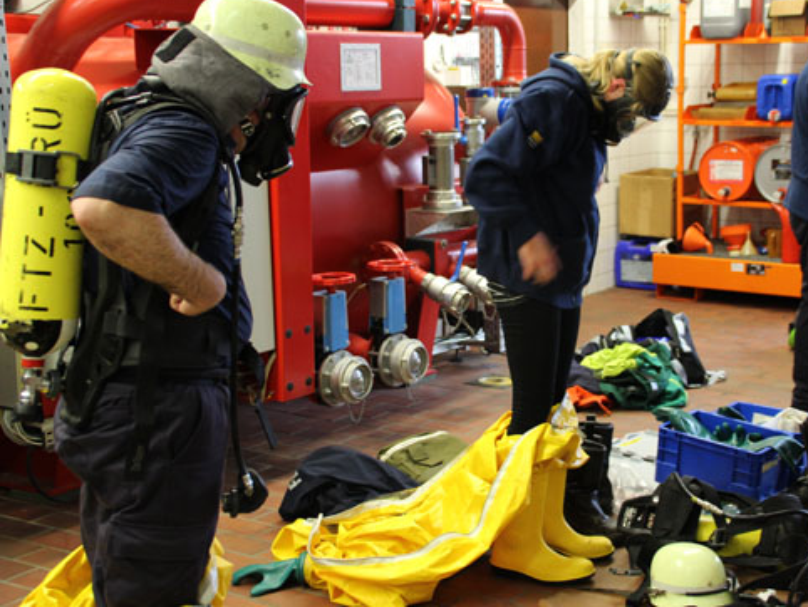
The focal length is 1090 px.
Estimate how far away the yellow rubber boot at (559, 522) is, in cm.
403.1
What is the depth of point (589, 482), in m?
4.254
